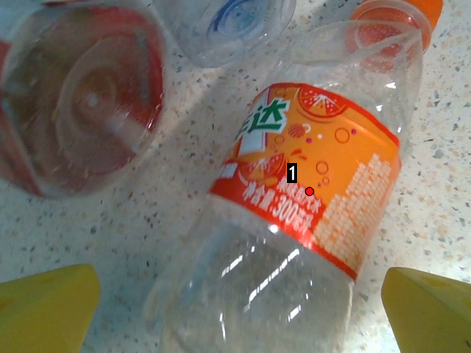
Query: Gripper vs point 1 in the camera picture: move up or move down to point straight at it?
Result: up
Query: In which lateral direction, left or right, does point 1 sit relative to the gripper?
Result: right
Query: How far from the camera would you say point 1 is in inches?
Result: 2.9 inches
